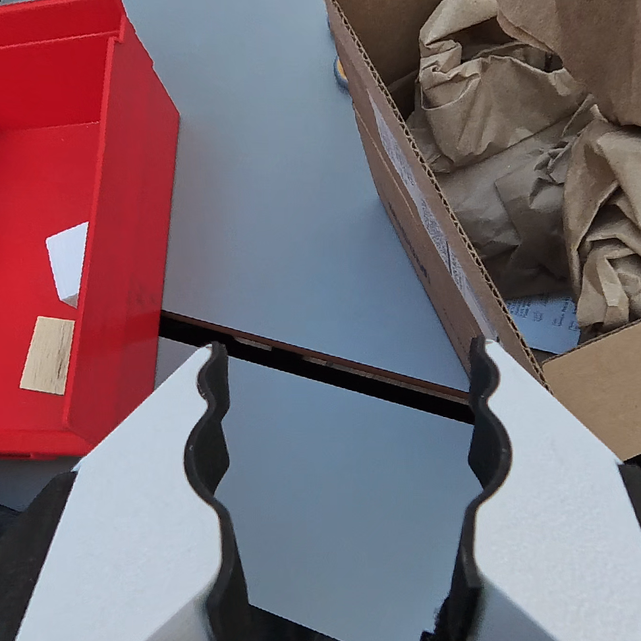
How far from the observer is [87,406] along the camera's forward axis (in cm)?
31.6

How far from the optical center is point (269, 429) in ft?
1.22

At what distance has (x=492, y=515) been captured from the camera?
7.6 cm

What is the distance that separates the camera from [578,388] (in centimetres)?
18.7

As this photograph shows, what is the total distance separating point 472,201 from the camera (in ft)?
0.97

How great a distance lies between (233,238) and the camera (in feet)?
1.39

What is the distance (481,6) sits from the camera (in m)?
0.24

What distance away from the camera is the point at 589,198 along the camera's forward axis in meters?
0.19

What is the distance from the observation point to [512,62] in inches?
10.44
